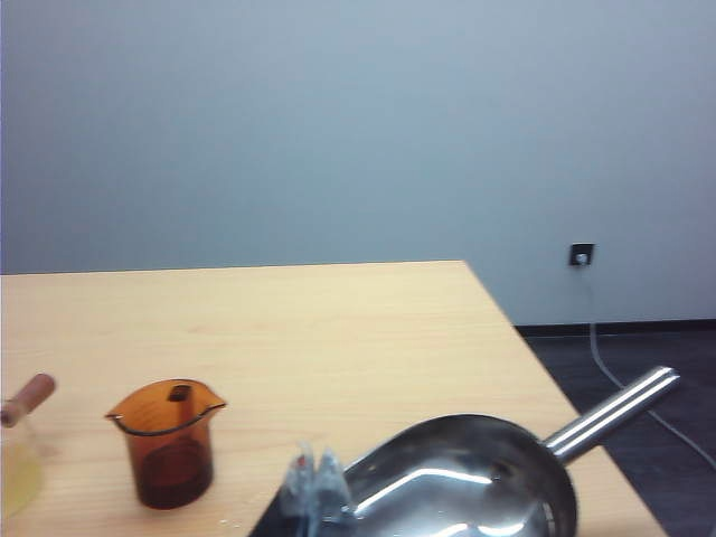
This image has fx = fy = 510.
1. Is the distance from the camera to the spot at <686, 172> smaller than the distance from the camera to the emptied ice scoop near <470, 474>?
No.
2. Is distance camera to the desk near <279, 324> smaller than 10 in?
No.
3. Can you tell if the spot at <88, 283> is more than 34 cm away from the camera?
Yes.
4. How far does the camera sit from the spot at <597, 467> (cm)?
35.9 cm.
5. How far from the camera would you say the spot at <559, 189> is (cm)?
195.0 cm.
